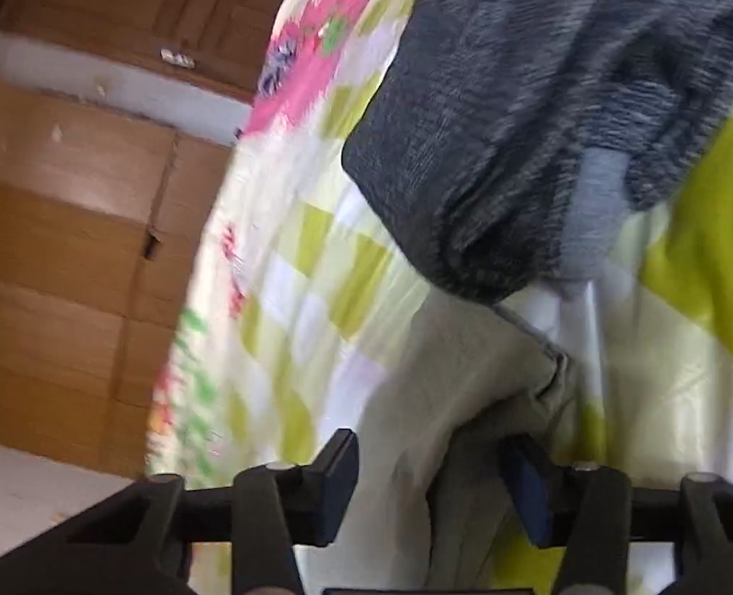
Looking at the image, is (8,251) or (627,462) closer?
(627,462)

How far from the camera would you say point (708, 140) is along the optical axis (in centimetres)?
12.1

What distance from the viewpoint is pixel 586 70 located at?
0.119 metres

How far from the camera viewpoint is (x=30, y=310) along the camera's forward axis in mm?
2087

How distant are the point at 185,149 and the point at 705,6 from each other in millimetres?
2300

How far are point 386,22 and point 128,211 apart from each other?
2012 mm

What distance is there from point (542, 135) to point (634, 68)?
0.042 m

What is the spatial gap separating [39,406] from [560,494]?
8.858ft

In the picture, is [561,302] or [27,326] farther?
[27,326]

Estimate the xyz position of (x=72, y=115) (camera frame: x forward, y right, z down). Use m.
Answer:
(1.959, -1.263, -0.768)

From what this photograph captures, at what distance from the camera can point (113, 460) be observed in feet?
7.847

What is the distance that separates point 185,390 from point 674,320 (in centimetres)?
107.2

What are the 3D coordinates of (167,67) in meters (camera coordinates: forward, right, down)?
(2.471, -1.049, -1.179)

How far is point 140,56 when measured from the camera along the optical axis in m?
2.409

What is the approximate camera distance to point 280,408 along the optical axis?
394mm

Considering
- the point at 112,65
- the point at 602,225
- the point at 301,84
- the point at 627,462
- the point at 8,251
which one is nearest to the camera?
the point at 627,462

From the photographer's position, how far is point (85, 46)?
229.5 centimetres

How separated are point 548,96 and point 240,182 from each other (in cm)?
82.2

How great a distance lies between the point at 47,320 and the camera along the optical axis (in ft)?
6.966

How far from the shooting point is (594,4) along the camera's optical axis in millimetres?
114

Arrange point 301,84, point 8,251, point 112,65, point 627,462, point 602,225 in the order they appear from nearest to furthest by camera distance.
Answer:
point 627,462
point 602,225
point 301,84
point 8,251
point 112,65

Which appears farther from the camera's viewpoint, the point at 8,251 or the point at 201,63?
the point at 201,63

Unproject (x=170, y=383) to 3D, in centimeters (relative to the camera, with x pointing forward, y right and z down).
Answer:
(116.1, -44.8, 19.2)
